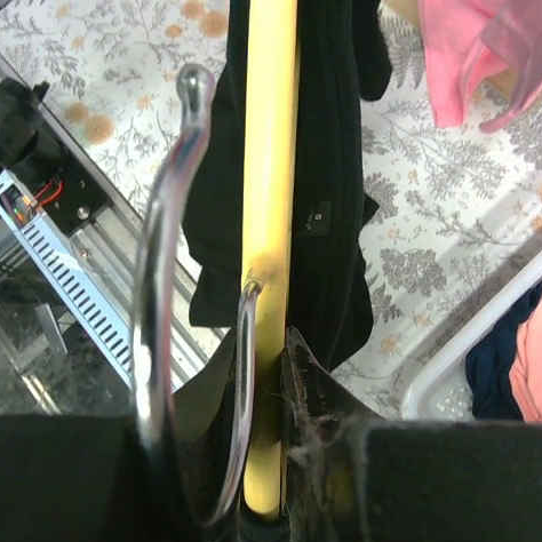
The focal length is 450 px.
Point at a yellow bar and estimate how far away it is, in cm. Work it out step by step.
Pixel: (273, 71)
Opposite edges: (242, 258), (288, 259)
Size in pixels = √((288 − 242)² + (259 − 258)²) = 46 px
Real size ≈ 1.2 cm
Distance from the camera = focal length × real size / size in pixels = 450 × 1.2 / 46 = 11.7 cm
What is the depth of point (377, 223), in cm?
49.7
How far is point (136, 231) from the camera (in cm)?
53.0
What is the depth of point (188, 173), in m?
0.071
